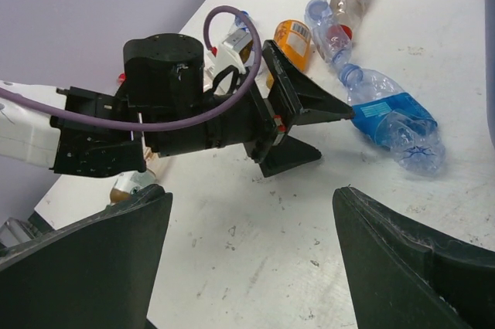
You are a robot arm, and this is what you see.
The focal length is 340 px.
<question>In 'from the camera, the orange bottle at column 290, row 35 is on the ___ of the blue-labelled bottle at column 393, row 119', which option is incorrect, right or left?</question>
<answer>right</answer>
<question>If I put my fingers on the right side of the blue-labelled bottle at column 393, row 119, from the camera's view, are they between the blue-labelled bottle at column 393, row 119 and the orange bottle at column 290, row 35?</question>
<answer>no</answer>
